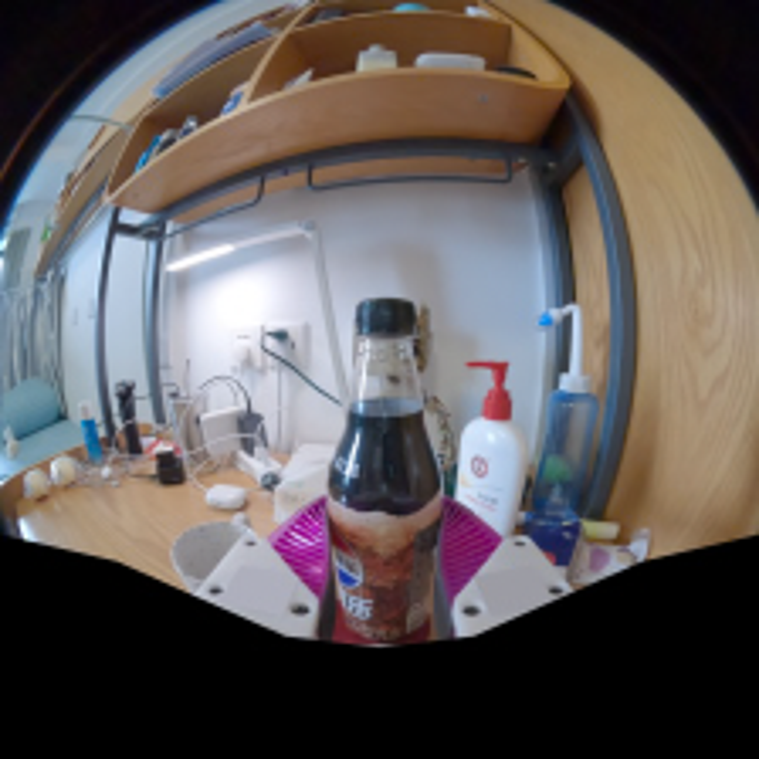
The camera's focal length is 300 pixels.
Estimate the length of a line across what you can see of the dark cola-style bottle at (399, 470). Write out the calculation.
Actual size ~ 3.8 cm
Edge pixels: (333, 470), (435, 470)
Size in pixels = 435 - 333 = 102 px
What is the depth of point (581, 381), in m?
0.28
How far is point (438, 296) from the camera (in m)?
0.47
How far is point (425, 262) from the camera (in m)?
0.47
